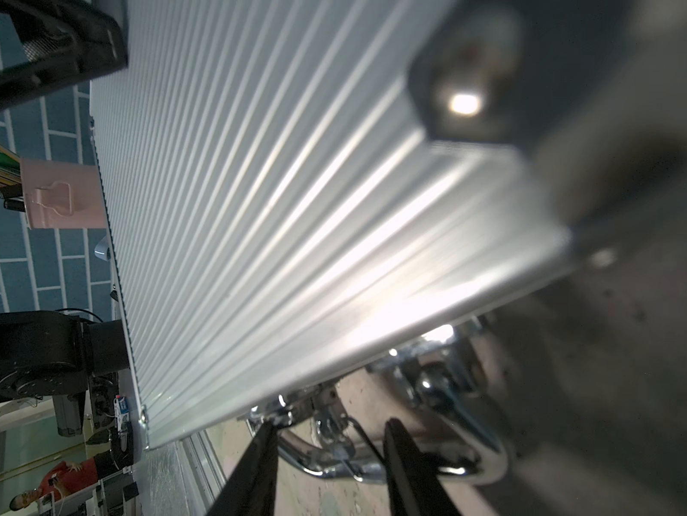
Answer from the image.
Give the depth of the surface at (237, 411) relative to the camera.
The camera is 7.8 cm from the surface at (237, 411).
Give the depth of the surface at (9, 119) relative to the camera.
The camera is 39.7 cm from the surface at (9, 119).
Give the depth of the surface at (214, 164) relative to the camera.
The camera is 7.2 cm from the surface at (214, 164).
Give the depth of the surface at (176, 140) relative to the camera.
The camera is 8.8 cm from the surface at (176, 140).
